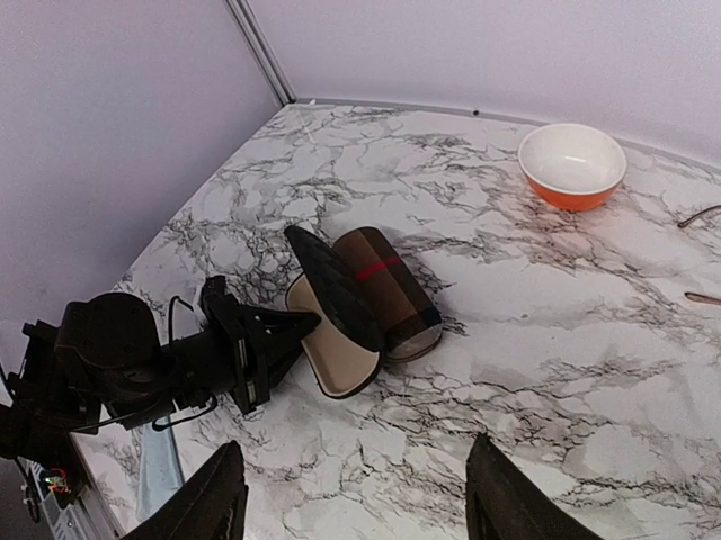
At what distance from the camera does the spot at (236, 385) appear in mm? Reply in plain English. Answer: I'd estimate 307 mm.
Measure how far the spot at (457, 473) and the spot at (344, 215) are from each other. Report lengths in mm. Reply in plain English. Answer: About 328 mm.
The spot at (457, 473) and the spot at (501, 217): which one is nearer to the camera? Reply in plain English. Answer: The closer one is the spot at (457, 473).
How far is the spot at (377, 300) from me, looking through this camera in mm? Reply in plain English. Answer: Maybe 342 mm.
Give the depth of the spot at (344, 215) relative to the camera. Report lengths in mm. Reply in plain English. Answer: I'd estimate 486 mm.
